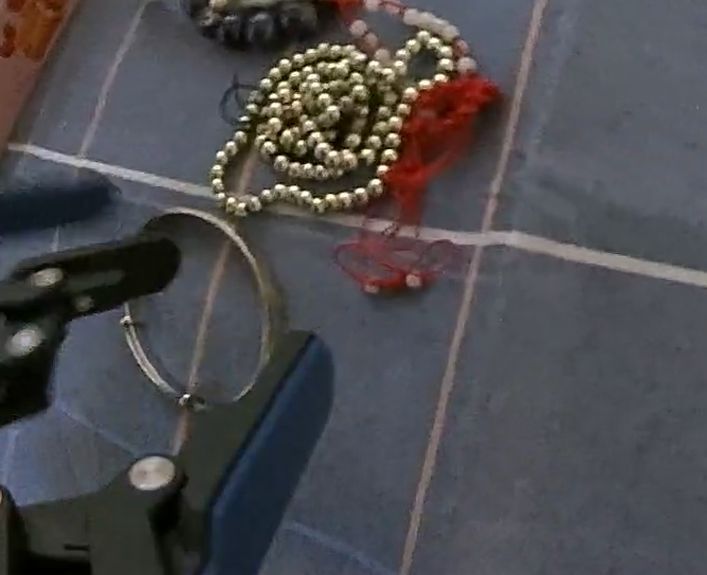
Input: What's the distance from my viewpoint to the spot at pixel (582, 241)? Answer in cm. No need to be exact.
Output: 15 cm
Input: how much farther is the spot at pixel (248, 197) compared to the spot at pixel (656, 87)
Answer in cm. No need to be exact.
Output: 5 cm
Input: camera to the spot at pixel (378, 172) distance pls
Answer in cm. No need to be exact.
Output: 18 cm
